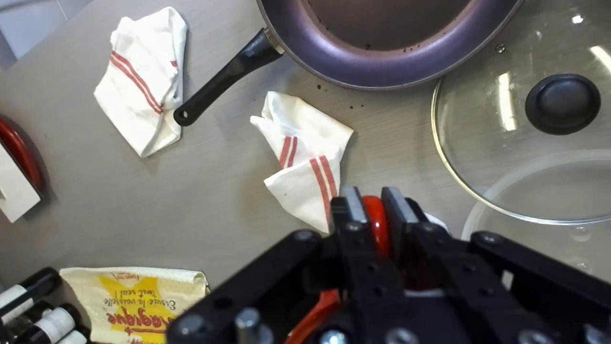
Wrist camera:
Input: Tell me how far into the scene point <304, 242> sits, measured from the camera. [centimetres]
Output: 11.6 centimetres
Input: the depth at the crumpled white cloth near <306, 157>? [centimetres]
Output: 50.9 centimetres
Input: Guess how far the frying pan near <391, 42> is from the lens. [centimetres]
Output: 45.2 centimetres
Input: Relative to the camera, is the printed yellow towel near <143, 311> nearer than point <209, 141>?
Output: no
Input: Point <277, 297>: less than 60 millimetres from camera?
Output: no
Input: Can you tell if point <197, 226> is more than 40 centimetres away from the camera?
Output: yes
